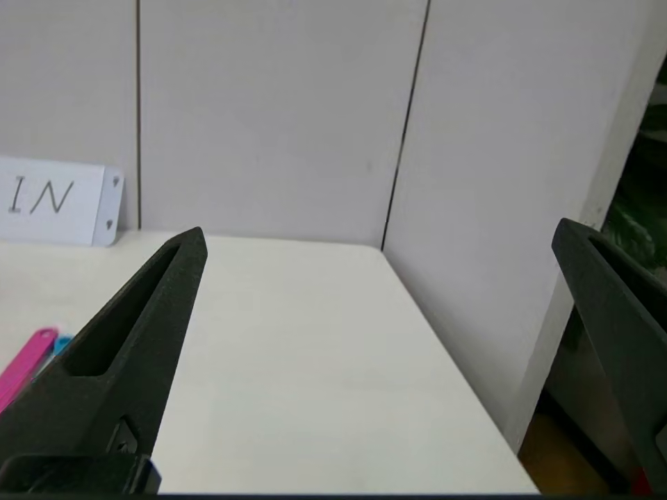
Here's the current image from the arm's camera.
depth check: the pink strip at 12,378 beyond pixel 26,433?
1: Yes
2: No
1

depth check: pixel 303,401 beyond pixel 410,362?
1: No
2: Yes
1

depth check: pixel 358,335 beyond pixel 25,347?
1: Yes
2: No
1

Where along the depth axis is pixel 195,427, counting from the camera?
1: 35 cm
2: 19 cm
1

I'm wondering how far pixel 358,335 is from the pink strip at 12,378.
1: 23 cm
2: 32 cm
2

From the camera, how far is pixel 616,58?
1: 35 cm
2: 17 cm
1

